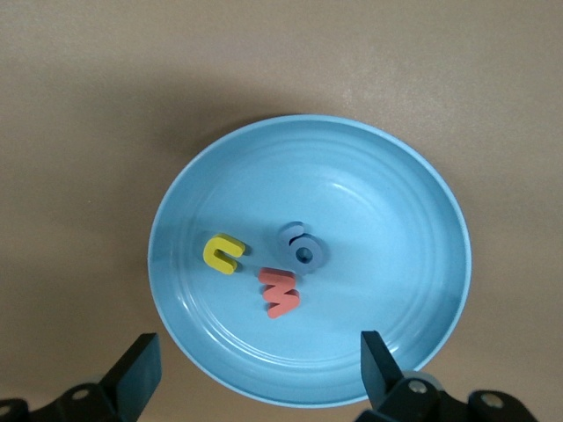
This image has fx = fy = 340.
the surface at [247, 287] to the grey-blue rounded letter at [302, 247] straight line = 1.9 in
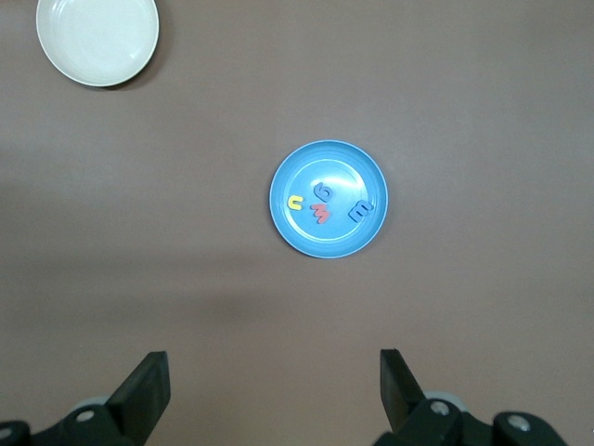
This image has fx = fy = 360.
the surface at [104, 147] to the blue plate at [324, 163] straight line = 15.0 in
